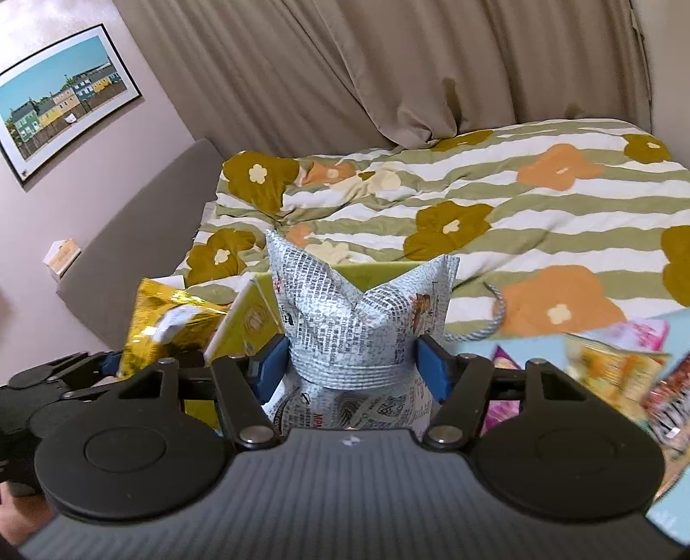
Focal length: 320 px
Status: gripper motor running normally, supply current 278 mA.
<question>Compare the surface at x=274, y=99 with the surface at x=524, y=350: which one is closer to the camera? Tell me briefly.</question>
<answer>Should be the surface at x=524, y=350.</answer>
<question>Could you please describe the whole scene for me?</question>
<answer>A dark gripper with blue-tipped jaws is around a bag with a newspaper-style print, in front of a yellow-green box. Several shiny, colorful packets lie nearby on either side. Behind them are a bed with striped, floral bedding, a beige curtain and a framed picture on the wall.</answer>
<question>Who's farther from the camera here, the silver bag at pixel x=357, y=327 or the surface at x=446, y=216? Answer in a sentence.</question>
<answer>The surface at x=446, y=216 lies farther out.</answer>
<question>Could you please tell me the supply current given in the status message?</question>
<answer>278 mA</answer>
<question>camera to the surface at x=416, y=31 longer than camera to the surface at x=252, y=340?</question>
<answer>yep</answer>
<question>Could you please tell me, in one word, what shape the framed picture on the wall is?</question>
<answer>Rectangular</answer>
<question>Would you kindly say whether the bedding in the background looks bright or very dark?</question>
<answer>Fairly bright</answer>
